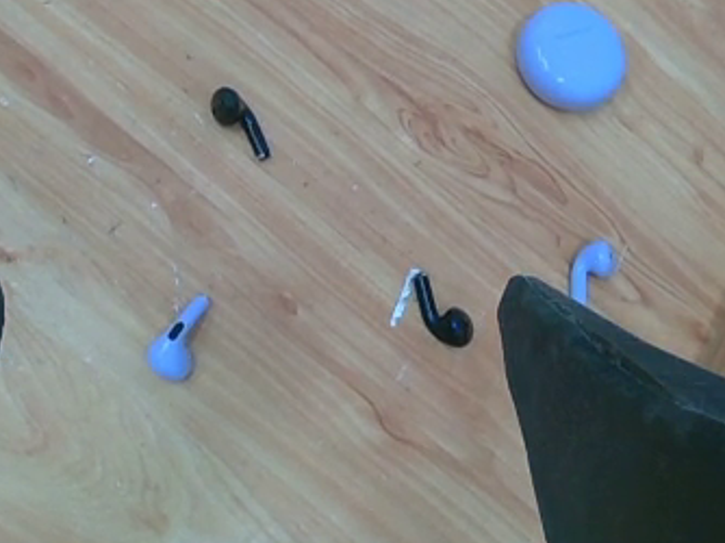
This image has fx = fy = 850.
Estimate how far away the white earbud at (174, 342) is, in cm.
30.3
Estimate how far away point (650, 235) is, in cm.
37.1
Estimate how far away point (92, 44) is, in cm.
33.7
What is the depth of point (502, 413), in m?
0.33
